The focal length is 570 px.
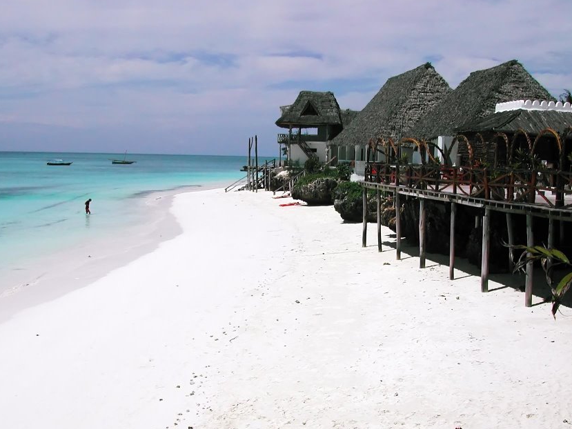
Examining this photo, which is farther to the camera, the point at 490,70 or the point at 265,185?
the point at 265,185

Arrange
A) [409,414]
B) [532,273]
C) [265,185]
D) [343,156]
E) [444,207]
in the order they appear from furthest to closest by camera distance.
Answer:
[265,185], [343,156], [444,207], [532,273], [409,414]

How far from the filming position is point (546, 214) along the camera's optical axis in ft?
35.9

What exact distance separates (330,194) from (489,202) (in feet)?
59.9

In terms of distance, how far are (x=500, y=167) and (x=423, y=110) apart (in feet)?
62.1

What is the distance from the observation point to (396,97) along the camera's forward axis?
102ft

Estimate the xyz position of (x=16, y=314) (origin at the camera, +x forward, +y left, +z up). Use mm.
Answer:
(12343, 5926, -2205)

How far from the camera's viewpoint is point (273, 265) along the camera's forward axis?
16.1m

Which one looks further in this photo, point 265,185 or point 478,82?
point 265,185

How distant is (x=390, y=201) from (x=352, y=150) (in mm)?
15431

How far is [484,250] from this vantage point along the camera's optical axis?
41.1ft

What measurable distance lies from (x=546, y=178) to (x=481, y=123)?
20.7 ft

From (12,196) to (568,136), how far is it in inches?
1728

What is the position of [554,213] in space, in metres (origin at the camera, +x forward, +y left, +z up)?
(10.72, -4.98, 0.02)

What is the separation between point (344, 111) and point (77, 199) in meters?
22.6

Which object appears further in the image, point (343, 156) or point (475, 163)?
point (343, 156)

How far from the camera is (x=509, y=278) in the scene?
43.8 ft

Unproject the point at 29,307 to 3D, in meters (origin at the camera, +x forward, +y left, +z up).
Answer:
(12.95, 5.91, -2.14)

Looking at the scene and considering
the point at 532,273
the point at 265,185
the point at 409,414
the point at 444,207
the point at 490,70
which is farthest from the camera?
the point at 265,185

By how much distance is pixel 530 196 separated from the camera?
11.4m

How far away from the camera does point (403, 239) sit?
62.4ft

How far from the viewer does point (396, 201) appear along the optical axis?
1739cm

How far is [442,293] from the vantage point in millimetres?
12536
